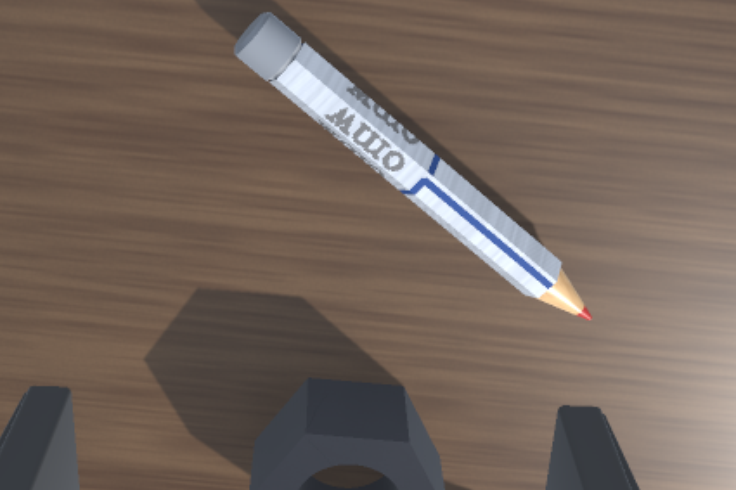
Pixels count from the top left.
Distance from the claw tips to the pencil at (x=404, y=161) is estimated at 0.08 m.
